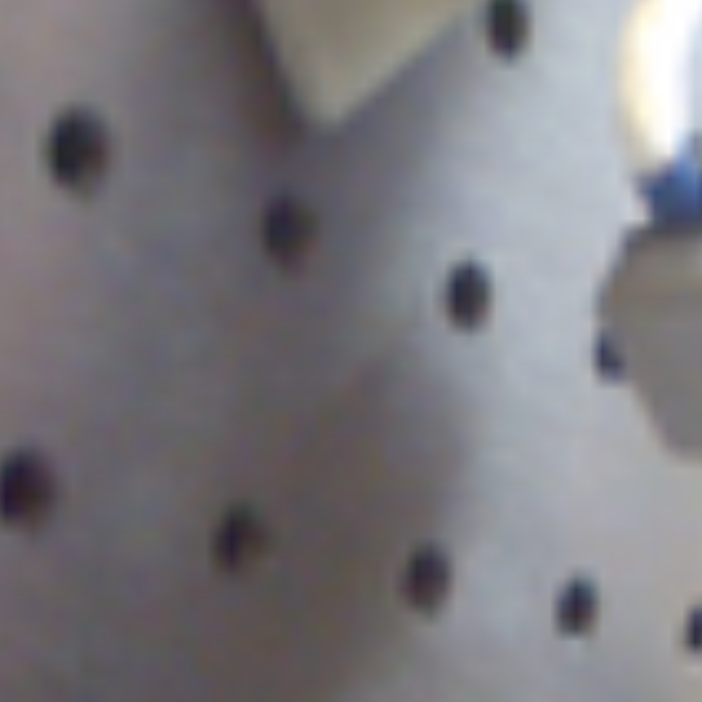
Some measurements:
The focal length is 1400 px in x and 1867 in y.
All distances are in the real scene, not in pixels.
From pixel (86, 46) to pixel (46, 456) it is 2.9 centimeters.
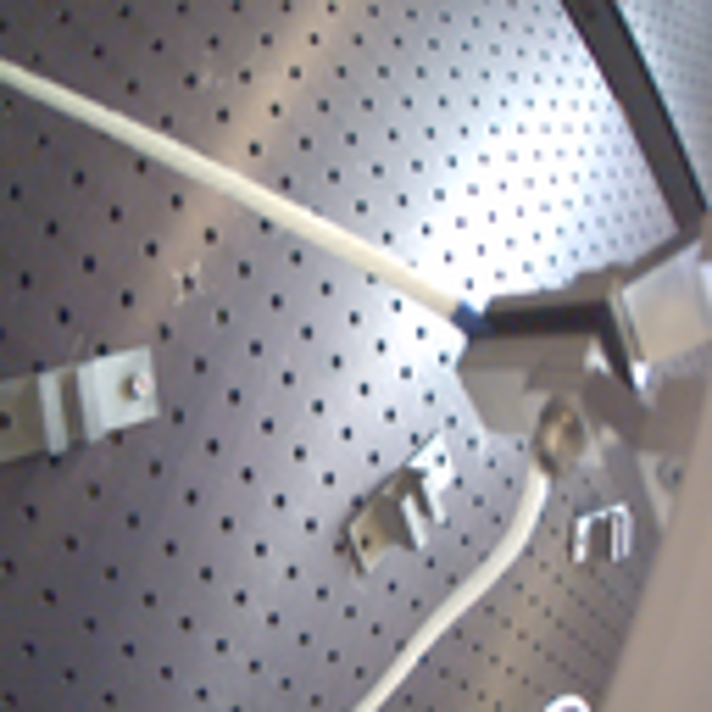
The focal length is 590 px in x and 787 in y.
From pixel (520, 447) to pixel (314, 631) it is 20.5 centimeters.
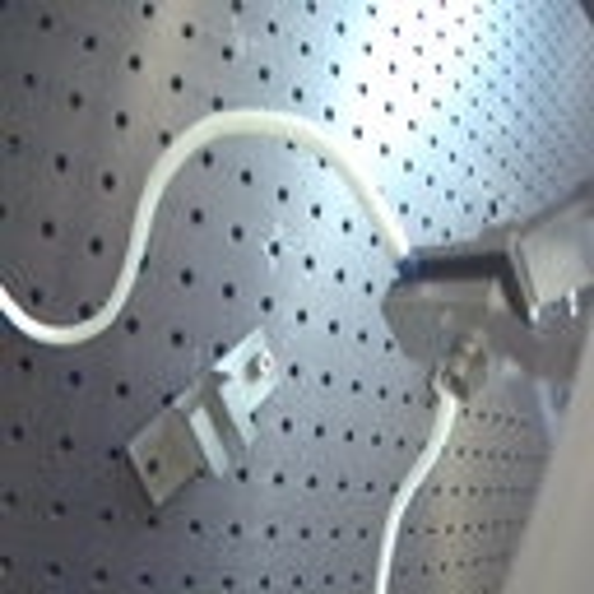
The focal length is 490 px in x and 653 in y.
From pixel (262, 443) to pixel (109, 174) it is 13.8 centimeters.
